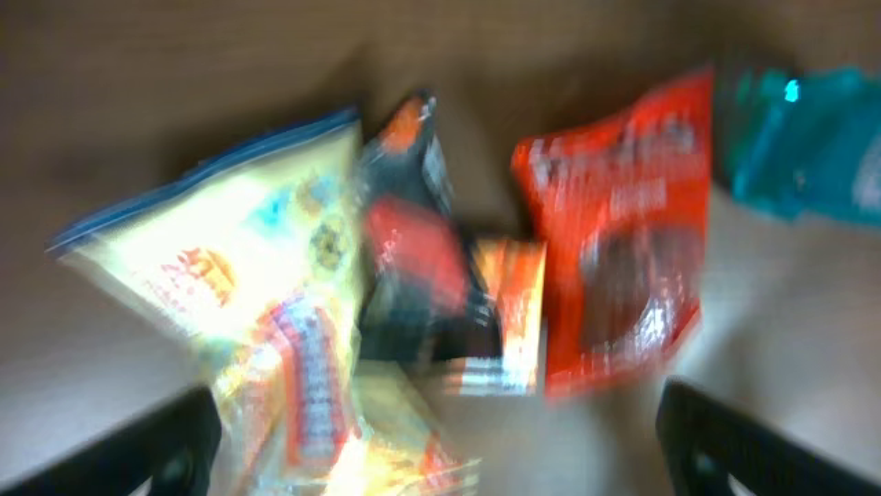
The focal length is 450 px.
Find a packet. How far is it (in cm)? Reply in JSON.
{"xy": [613, 177], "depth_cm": 21.4}
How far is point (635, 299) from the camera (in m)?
0.233
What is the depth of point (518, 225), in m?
0.253
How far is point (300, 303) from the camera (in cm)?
21.5
